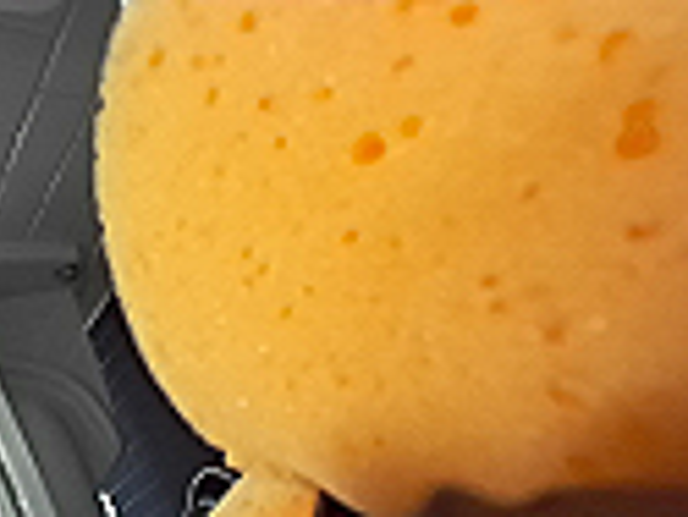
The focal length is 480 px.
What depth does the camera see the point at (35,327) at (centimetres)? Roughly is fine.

Approx. 85 centimetres

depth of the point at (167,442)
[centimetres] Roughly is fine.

Approx. 105 centimetres

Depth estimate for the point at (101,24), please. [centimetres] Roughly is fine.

Approx. 59 centimetres

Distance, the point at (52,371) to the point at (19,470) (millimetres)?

Approx. 265 millimetres

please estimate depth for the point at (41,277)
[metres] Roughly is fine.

Approx. 0.85 metres

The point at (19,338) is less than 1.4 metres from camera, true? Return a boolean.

True

